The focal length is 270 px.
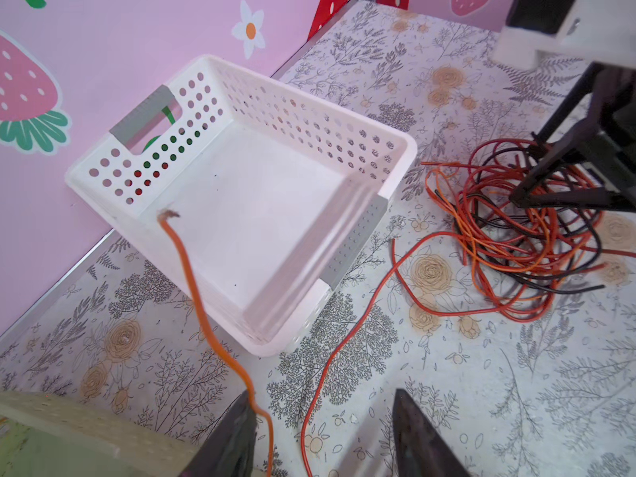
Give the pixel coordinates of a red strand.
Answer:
[352, 330]

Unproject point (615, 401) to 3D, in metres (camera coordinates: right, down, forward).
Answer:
(0.234, 0.119, 0.196)

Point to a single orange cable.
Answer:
(193, 289)

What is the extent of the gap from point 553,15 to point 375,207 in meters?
0.142

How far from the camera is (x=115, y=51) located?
0.302m

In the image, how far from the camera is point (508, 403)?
0.677ft

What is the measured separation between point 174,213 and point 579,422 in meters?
0.440

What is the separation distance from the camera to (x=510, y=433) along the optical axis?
0.649 ft

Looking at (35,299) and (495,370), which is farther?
(35,299)

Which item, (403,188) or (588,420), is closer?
(588,420)

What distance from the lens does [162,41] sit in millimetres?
333

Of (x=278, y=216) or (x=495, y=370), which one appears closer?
(x=495, y=370)

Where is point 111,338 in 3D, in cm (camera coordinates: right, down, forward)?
(-22.0, 10.0, 28.6)

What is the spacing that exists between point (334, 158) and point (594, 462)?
1.098 feet

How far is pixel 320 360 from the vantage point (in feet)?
0.798

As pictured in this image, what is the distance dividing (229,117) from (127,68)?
0.121m

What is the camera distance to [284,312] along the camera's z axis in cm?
26.7

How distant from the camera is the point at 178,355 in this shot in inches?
10.48

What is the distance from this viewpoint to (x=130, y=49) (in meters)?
0.311
